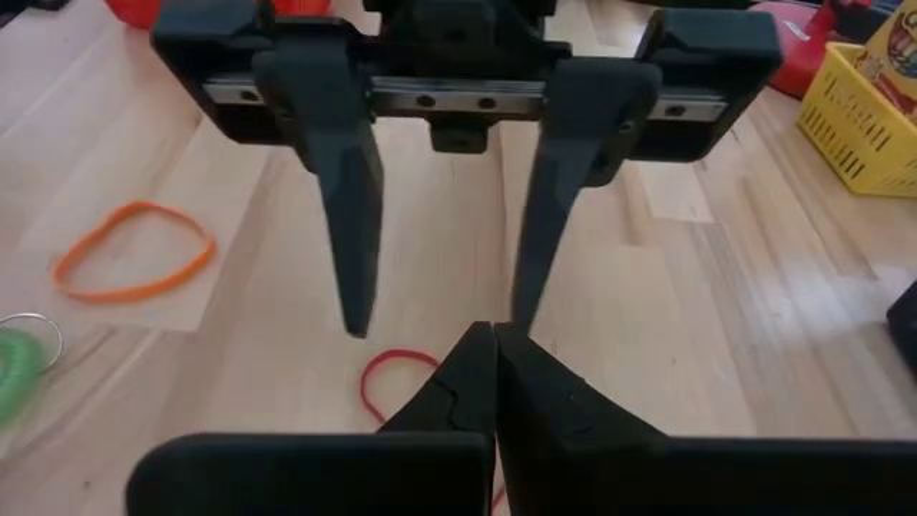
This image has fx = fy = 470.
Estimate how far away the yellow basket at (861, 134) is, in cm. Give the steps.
True span ≈ 10.7 cm
Edges: (819, 71), (904, 195)
Span in pixels = √((904 − 819)² + (195 − 71)²) = 150 px
Distance = focal length × true span / span in pixels = 470 × 10.7 / 150 = 33.5 cm
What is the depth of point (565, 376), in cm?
7.7
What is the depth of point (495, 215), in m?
0.265
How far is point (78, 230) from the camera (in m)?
0.220
